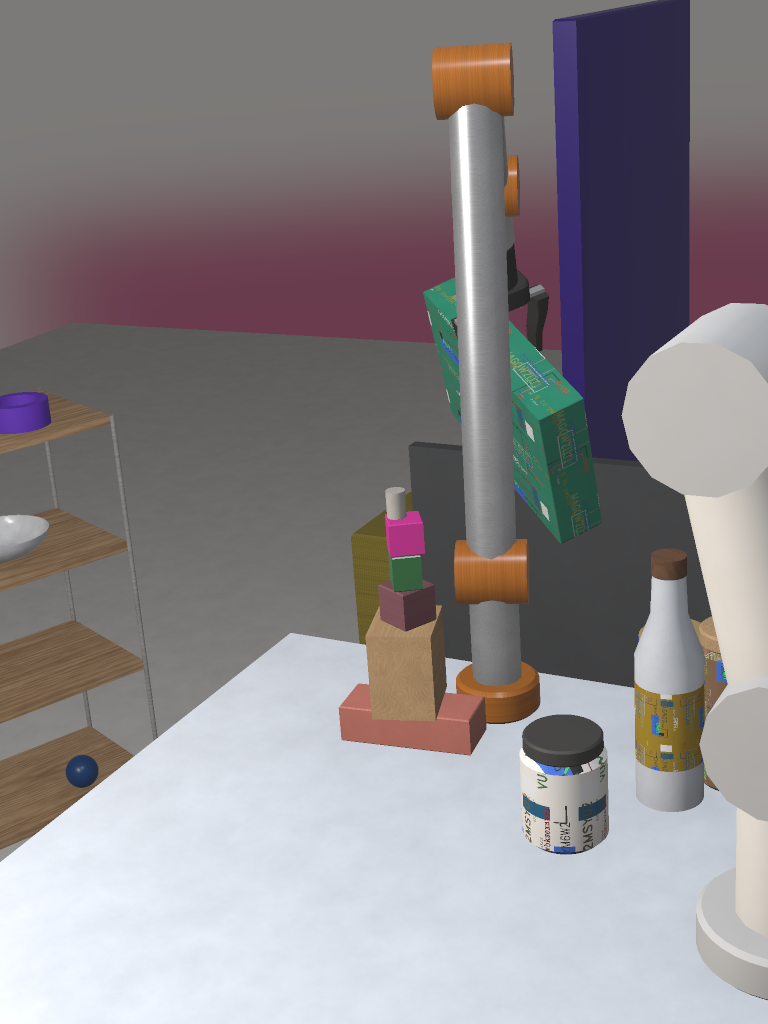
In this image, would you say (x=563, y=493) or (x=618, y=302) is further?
(x=618, y=302)

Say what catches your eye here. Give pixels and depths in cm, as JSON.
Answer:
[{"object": "block", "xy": [407, 606], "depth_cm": 141.0}]

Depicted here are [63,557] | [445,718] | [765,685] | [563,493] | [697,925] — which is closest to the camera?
[765,685]

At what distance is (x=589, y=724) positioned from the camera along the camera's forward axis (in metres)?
1.280

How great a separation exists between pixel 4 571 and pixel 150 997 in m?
1.810

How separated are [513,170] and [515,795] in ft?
2.137

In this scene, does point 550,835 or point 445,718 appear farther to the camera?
point 445,718

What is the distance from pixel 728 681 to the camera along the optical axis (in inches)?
41.98

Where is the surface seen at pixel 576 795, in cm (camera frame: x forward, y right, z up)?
(124.9, 15.9, -23.4)

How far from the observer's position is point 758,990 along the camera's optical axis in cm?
108.1

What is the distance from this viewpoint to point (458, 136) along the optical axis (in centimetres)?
136.6

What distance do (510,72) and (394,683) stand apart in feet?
1.860

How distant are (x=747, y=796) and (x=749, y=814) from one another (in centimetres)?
1.4

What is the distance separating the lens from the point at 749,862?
1.090m

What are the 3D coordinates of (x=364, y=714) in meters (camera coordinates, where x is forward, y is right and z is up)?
(1.467, -0.019, -0.196)

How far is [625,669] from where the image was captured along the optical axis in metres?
1.948

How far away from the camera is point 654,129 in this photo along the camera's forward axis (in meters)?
3.127

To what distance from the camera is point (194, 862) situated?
4.273 feet
